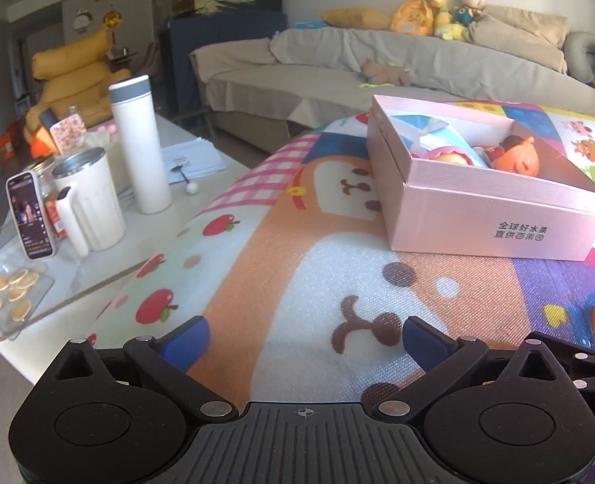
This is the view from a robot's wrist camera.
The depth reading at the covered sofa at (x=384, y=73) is 121.1 cm.
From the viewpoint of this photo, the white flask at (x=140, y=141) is 39.6 cm away.
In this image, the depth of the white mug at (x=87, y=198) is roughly 33.7 cm.
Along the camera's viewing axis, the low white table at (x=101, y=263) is 37.2 cm out.
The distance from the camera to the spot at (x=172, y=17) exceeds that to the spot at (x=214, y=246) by 141.4 cm.
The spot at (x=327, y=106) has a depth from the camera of 101.3 cm.
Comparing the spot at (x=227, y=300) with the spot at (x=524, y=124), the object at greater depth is the spot at (x=524, y=124).
